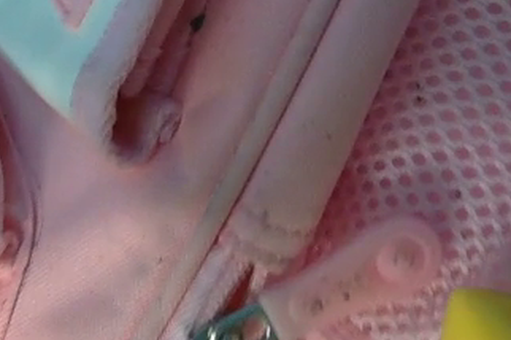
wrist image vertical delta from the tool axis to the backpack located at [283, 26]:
1.4 inches up
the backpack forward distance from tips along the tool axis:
1.2 inches
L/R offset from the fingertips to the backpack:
0.5 inches to the right
